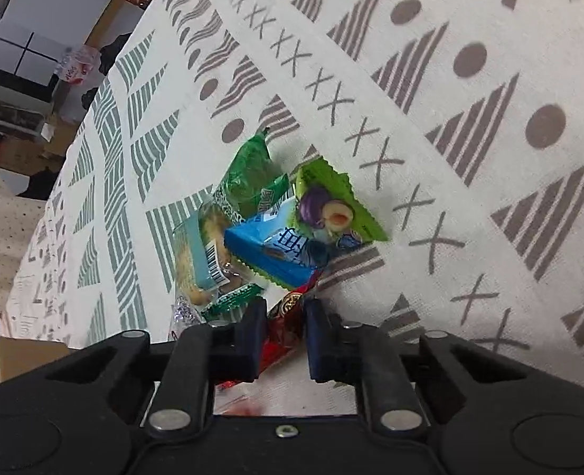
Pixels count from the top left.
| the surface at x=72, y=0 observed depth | 74.5 inches. |
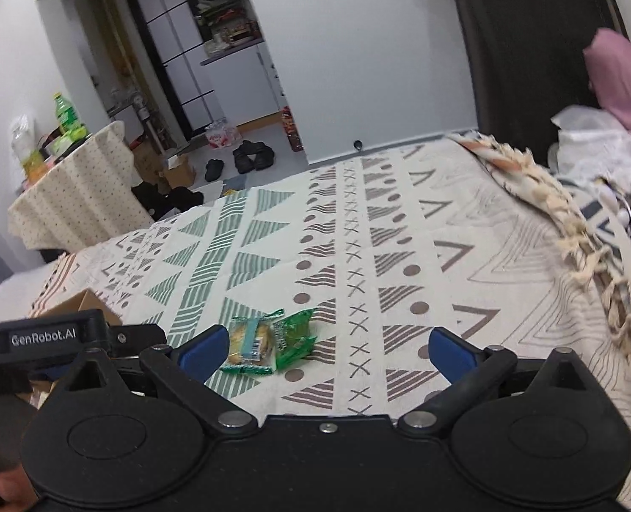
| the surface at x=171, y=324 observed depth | 15.4 inches. |
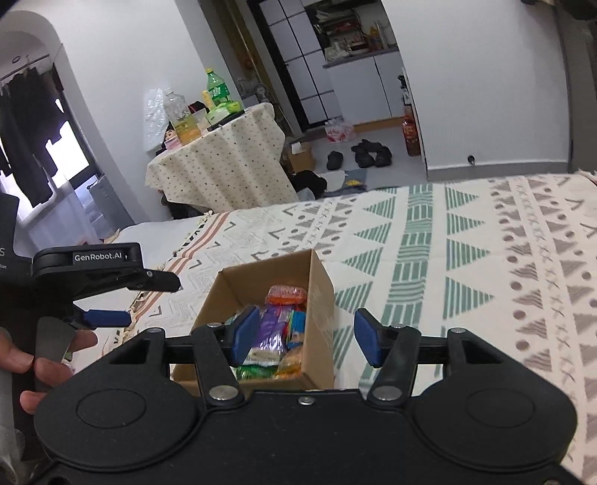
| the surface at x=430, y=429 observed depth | 1.6 inches. |
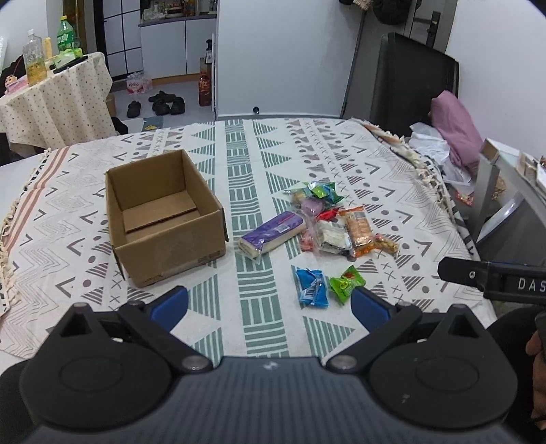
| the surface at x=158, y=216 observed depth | 17.5 inches. |
